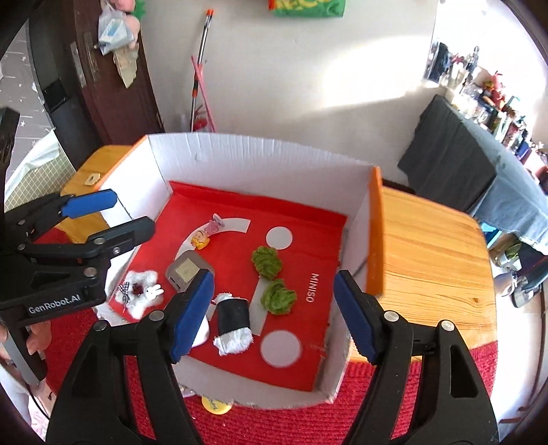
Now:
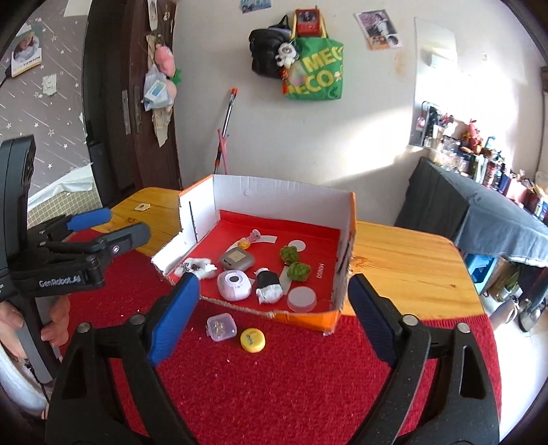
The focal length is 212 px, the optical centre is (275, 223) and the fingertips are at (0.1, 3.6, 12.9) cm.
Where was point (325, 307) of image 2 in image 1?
[314, 360]
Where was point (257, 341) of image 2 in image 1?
[221, 408]
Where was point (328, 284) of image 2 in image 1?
[323, 313]
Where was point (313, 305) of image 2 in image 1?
[297, 359]
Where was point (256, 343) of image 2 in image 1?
[220, 409]
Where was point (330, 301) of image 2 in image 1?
[322, 349]
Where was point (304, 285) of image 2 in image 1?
[285, 328]
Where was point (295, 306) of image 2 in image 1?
[270, 364]
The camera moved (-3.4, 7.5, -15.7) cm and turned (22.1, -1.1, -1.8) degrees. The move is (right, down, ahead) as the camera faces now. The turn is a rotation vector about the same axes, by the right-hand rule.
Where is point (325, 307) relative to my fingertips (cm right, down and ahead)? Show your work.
Same point in image 1: (314, 360)
Lens distortion: significant, but it mostly cancels in the depth
Corrected for the turn = (314, 360) rotated by (-22.1, 1.1, 1.8) degrees = (329, 529)
Shift in y = 529 − 307 = 222 px
Pixels from centre = 529 − 223 = 306 px
Depth = (focal length × move down − pixels from centre × move ahead) ÷ shift = (212 × 7.5 − 306 × (-15.7)) ÷ 222 = (1590 − (-4804.2)) ÷ 222 = 6394.2 ÷ 222 = 28.8 cm
Right of the camera ≈ 7.4 cm
Down from the camera ≈ 12.3 cm
From the fingertips = (right, down, depth) − fingertips = (7.4, 12.3, 28.8) − (0.1, 3.6, 12.9) = (7.3, 8.7, 15.9) cm
Between the fingers? no
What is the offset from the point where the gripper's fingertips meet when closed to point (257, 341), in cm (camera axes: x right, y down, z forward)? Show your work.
Same point in image 1: (221, 408)
Lens distortion: too large to triangulate
Depth ≈ 22.2 cm
Right of the camera ≈ -2.1 cm
Down from the camera ≈ 14.0 cm
From the fingertips = (right, down, depth) − fingertips = (-2.1, 14.0, 22.2) − (0.1, 3.6, 12.9) = (-2.2, 10.4, 9.3) cm
Between the fingers? no
